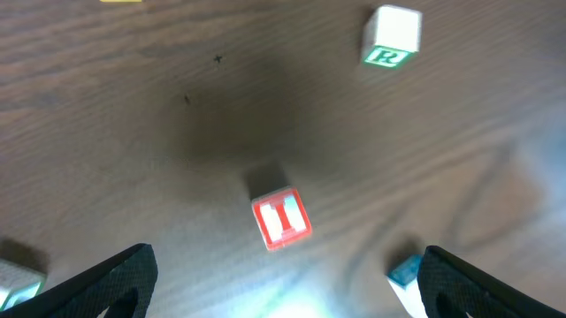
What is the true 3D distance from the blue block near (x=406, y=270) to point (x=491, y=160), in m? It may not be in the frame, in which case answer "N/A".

0.113

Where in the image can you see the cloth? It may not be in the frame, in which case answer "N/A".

N/A

